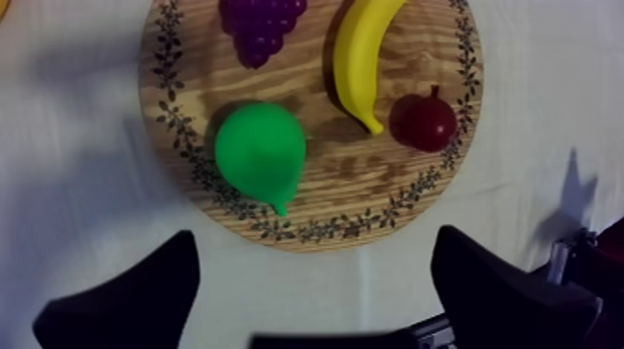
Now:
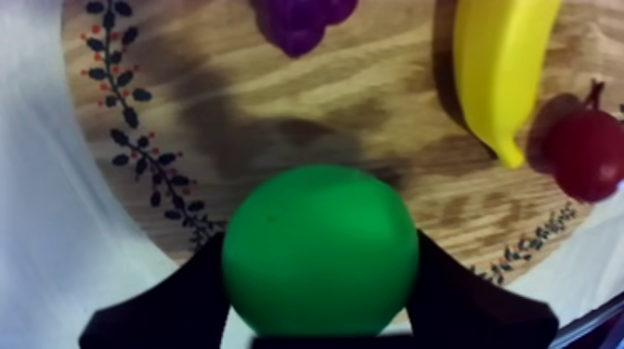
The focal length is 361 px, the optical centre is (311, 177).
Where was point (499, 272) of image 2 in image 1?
[390, 216]
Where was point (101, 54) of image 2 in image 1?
[162, 61]
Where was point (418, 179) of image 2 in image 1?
[321, 143]
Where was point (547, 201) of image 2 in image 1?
[413, 164]
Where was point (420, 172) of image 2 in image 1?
[321, 139]
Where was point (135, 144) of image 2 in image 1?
[171, 110]
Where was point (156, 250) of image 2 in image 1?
[167, 184]
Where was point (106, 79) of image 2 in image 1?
[162, 74]
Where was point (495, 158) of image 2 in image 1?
[368, 132]
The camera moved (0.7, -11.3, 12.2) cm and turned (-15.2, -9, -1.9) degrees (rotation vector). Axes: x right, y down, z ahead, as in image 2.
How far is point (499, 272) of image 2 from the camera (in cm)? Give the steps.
Match in image 1: (390, 216)
Lens distortion: too large to triangulate
Depth ≈ 21.3 cm
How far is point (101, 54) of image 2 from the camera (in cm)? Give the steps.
Match in image 1: (162, 61)
Lens distortion: too large to triangulate
Depth ≈ 11.5 cm
